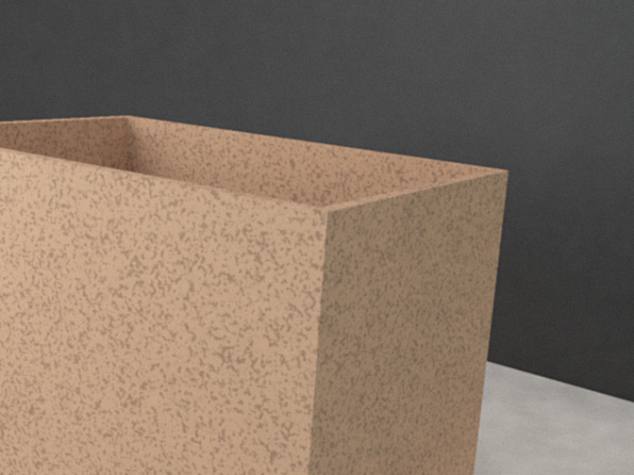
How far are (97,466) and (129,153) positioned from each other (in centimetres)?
28.3

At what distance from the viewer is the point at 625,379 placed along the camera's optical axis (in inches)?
31.54

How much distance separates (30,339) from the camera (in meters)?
0.486

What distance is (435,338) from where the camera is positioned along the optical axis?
49.4 centimetres

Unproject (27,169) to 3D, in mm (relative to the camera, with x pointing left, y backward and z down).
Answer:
(144, -468, -34)

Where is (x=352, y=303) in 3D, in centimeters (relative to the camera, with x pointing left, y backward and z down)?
(-1.5, -40.8, 2.9)

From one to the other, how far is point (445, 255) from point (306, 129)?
0.501m

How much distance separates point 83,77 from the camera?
3.794 ft

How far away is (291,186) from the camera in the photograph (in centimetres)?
61.8

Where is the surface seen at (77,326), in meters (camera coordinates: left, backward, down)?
(0.119, -0.465, 0.044)

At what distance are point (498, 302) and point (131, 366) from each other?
48.7 centimetres

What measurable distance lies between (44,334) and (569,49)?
516mm

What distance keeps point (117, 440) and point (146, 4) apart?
0.723 meters

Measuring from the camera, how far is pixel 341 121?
93.9 centimetres

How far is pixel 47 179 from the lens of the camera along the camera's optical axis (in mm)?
462

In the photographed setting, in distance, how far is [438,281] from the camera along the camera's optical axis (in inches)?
19.06

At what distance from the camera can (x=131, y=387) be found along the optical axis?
1.481 feet
